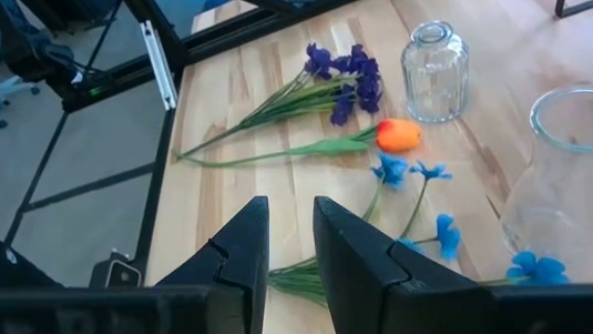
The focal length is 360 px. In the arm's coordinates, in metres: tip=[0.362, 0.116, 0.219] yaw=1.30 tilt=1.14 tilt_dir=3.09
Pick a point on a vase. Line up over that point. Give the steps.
Vase: pixel (435, 56)
Going straight down, the gripper lands: below the picture
Offset right in the picture ~ 0.091 m
Offset up in the picture ~ 0.230 m
Picture right, in the arm's axes = (cos(yaw), sin(yaw)) = (cos(1.30), sin(1.30)) = (0.267, 0.964)
Picture up, in the arm's axes = (-sin(yaw), cos(yaw)) = (-0.964, 0.267)
Move = offset right * picture right + offset up * picture up = 0.091 * (0.267, 0.964) + 0.230 * (-0.964, 0.267) = (-0.197, 0.149) m
New position = tip + move = (0.362, 0.116) + (-0.197, 0.149) = (0.165, 0.265) m
Distance to move = sqrt((-0.197)**2 + 0.149**2) = 0.247 m
Lined up before the move (within 0.02 m)? 0.247 >= 0.02, so no
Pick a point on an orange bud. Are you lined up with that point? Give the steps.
Orange bud: pixel (397, 130)
Going straight down, the gripper lands: below the picture
Offset right in the picture ~ 0.040 m
Offset up in the picture ~ 0.202 m
Picture right, in the arm's axes = (cos(yaw), sin(yaw)) = (cos(1.30), sin(1.30)) = (0.267, 0.964)
Picture up, in the arm's axes = (-sin(yaw), cos(yaw)) = (-0.964, 0.267)
Move = offset right * picture right + offset up * picture up = 0.040 * (0.267, 0.964) + 0.202 * (-0.964, 0.267) = (-0.184, 0.092) m
New position = tip + move = (0.362, 0.116) + (-0.184, 0.092) = (0.178, 0.208) m
Distance to move = sqrt((-0.184)**2 + 0.092**2) = 0.206 m
Lined up (within 0.02 m)? 0.206 >= 0.02, so no
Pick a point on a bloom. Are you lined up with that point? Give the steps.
Bloom: pixel (543, 271)
Going straight down, the gripper lands: below the picture
Offset right in the picture ~ 0.104 m
Offset up in the picture ~ 0.051 m
Picture right, in the arm's axes = (cos(yaw), sin(yaw)) = (cos(1.30), sin(1.30)) = (0.267, 0.964)
Picture up, in the arm's axes = (-sin(yaw), cos(yaw)) = (-0.964, 0.267)
Move = offset right * picture right + offset up * picture up = 0.104 * (0.267, 0.964) + 0.051 * (-0.964, 0.267) = (-0.021, 0.114) m
New position = tip + move = (0.362, 0.116) + (-0.021, 0.114) = (0.341, 0.230) m
Distance to move = sqrt((-0.021)**2 + 0.114**2) = 0.116 m
Lined up (within 0.02 m)? 0.116 >= 0.02, so no
